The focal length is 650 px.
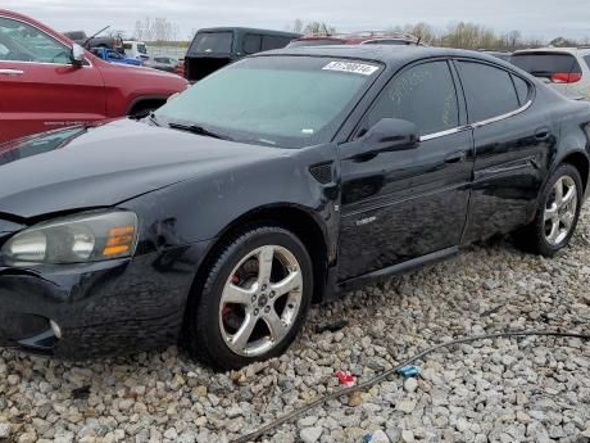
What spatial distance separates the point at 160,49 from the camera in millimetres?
46046

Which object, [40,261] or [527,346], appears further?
[527,346]

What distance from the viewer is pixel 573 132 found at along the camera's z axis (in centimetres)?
476

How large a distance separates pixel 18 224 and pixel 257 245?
3.25 ft

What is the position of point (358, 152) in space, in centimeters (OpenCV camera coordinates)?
(31, -34, 327)

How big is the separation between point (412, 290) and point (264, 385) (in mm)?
1486

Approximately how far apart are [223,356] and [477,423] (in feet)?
3.69

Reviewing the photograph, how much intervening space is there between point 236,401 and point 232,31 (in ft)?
39.2

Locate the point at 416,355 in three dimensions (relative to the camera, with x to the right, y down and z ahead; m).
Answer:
(0.61, 0.68, 3.36)

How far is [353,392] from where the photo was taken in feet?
9.81

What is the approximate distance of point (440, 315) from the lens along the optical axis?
3850mm

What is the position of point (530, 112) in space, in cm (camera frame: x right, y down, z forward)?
(157, -73, 444)

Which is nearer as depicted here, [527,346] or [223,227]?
[223,227]

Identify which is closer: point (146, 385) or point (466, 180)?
point (146, 385)

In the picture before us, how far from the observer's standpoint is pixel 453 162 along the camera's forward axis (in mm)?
3754

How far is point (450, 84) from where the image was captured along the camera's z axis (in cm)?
396

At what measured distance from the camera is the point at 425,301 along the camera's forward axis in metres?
4.01

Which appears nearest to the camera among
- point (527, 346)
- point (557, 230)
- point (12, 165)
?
point (12, 165)

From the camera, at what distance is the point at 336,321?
3644mm

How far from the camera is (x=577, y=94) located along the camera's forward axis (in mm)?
10694

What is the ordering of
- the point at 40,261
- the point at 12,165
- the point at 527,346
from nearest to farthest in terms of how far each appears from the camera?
the point at 40,261 < the point at 12,165 < the point at 527,346

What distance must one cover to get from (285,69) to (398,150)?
3.03ft

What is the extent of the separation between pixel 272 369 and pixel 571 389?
55.0 inches
